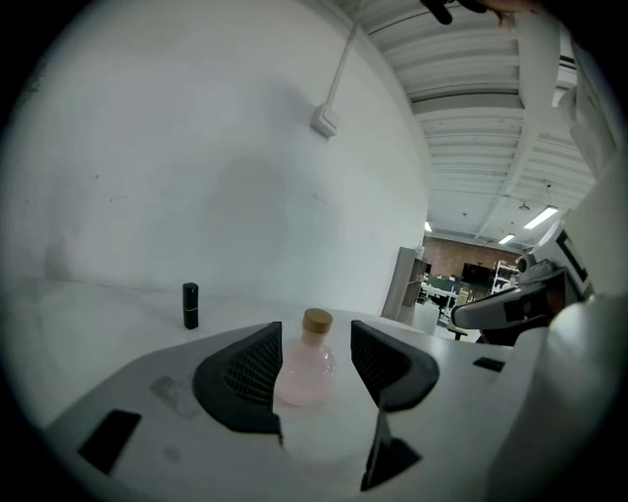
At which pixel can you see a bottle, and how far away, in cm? (306, 365), 13.2cm
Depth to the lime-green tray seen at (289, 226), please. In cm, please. This photo doesn't show any lime-green tray.
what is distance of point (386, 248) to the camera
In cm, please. It's 90.7cm away.
